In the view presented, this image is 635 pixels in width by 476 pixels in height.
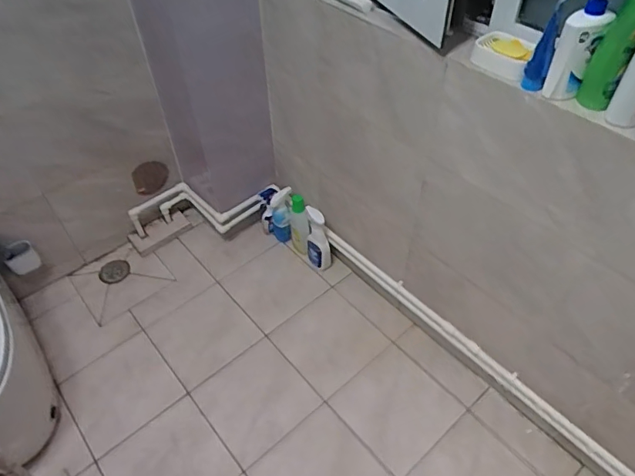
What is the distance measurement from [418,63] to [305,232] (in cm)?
79.7

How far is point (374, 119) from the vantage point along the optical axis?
134.6 centimetres

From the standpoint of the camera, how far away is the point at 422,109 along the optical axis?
3.962 feet

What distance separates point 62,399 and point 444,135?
131.6 centimetres

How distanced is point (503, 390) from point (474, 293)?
285 millimetres

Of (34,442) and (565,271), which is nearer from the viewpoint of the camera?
(565,271)

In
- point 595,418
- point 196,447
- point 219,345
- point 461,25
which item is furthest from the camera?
point 219,345

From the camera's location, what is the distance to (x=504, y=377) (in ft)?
4.269

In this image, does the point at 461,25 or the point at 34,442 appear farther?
the point at 34,442

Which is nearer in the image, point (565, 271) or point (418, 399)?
point (565, 271)

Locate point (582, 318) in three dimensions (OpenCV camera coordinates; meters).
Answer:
(0.610, 0.186, 1.090)

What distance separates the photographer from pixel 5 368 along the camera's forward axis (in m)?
1.248

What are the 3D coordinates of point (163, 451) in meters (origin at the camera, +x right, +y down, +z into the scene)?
(-0.432, 0.601, 1.328)

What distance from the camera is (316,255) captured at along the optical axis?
170.7cm

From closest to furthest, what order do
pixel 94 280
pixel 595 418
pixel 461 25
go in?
pixel 461 25 → pixel 595 418 → pixel 94 280

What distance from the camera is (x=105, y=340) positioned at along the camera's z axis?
61.23 inches

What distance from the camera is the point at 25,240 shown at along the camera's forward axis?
5.041ft

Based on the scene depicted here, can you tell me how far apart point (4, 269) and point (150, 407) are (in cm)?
64.1

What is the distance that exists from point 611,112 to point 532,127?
0.481 feet

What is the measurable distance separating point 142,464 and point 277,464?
0.371m

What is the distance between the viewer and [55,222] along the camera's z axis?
61.96 inches

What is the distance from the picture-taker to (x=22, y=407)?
1.288 metres

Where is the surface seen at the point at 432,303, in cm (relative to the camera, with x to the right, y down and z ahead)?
(35.1, 19.8, 143.9)
